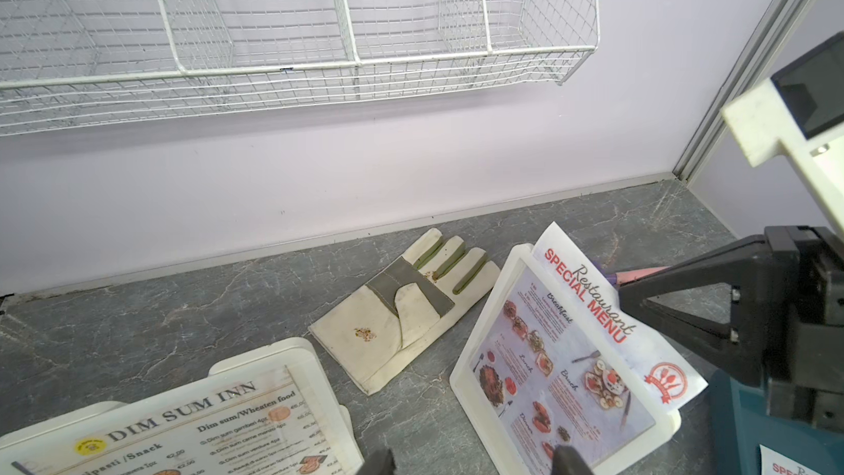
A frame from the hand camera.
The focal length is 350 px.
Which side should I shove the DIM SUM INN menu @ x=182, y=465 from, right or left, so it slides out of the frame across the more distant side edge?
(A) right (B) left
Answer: B
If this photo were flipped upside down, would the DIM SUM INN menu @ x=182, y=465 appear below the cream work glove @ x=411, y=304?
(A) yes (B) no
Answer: B
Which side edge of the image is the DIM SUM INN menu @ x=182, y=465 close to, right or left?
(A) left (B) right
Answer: A
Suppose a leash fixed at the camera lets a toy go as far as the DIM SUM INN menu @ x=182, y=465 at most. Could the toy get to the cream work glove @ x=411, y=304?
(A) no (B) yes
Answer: A
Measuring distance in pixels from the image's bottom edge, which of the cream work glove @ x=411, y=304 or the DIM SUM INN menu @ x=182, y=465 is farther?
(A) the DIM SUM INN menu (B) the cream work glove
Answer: B
